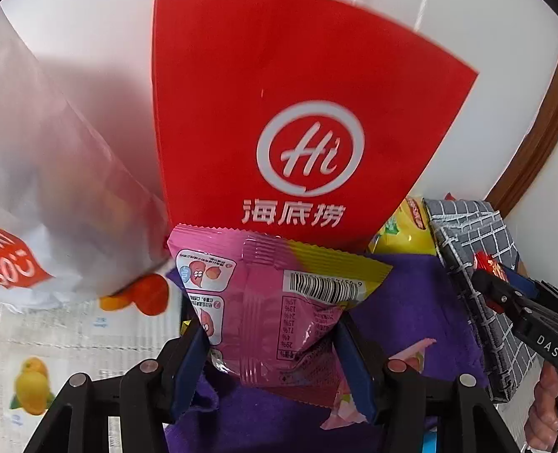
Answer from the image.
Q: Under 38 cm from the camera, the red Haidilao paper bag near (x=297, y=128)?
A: Yes.
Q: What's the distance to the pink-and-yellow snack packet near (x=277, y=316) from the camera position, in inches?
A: 3.6 in.
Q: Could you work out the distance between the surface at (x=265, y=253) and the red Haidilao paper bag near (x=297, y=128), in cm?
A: 10.7 cm.
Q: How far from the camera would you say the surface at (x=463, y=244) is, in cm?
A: 34.9 cm.
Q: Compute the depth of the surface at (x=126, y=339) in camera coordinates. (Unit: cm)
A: 19.9 cm.
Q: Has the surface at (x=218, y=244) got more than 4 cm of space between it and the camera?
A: Yes.
